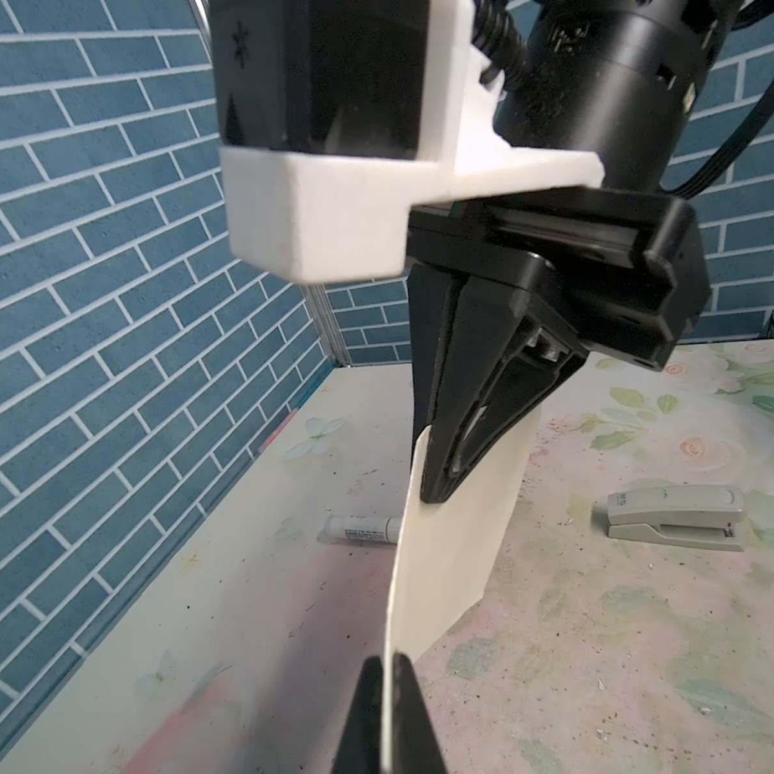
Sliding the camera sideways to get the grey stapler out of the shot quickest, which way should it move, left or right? Left.
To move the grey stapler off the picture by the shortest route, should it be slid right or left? Right.
